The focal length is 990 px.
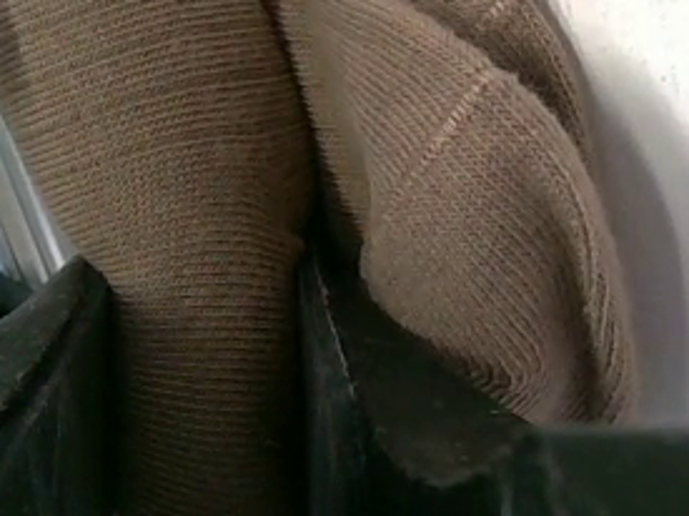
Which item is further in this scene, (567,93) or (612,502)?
(567,93)

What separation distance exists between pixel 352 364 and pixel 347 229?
0.03 m

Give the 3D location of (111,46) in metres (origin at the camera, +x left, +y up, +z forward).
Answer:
(0.027, 0.025, 0.112)

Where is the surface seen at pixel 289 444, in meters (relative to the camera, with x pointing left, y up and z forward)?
(0.007, -0.022, 0.121)

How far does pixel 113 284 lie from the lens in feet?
0.39

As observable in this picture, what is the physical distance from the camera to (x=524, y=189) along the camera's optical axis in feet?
0.32

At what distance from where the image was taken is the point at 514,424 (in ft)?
0.27

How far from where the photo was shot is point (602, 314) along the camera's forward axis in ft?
0.33

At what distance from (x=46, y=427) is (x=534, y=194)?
0.05 meters

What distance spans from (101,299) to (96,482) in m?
0.02

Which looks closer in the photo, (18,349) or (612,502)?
(612,502)

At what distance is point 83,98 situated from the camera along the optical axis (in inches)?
4.49

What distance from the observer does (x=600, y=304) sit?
10.0 centimetres

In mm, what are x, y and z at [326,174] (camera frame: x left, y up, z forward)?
(2, 11, 125)

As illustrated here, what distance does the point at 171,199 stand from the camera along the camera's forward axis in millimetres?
115

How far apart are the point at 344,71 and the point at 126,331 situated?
41 millimetres

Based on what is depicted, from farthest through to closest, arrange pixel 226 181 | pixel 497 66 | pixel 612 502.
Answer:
pixel 226 181
pixel 497 66
pixel 612 502

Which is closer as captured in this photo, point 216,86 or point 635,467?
point 635,467

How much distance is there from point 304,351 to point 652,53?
54 mm

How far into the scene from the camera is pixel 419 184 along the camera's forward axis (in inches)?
4.14

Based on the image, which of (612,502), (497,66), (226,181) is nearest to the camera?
(612,502)

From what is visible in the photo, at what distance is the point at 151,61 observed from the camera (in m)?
0.11

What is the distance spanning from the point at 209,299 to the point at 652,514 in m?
0.09
